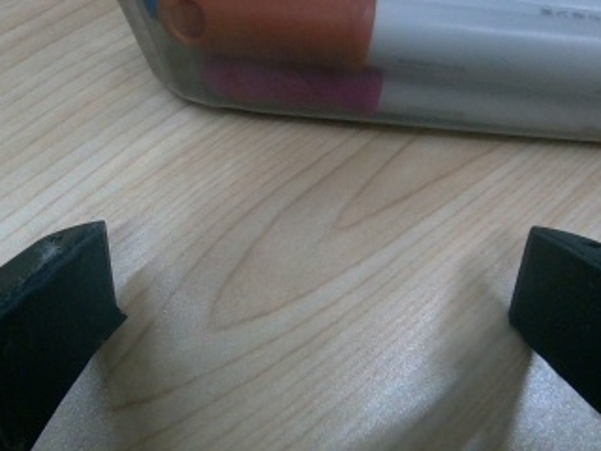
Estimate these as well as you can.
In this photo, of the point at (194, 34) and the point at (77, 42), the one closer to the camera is the point at (194, 34).
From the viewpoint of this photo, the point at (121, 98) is 12.1 centimeters away.
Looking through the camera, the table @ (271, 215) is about 10.9 centimeters away.
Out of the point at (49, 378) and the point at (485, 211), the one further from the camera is the point at (485, 211).
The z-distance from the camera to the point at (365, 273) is 10.4 centimeters.
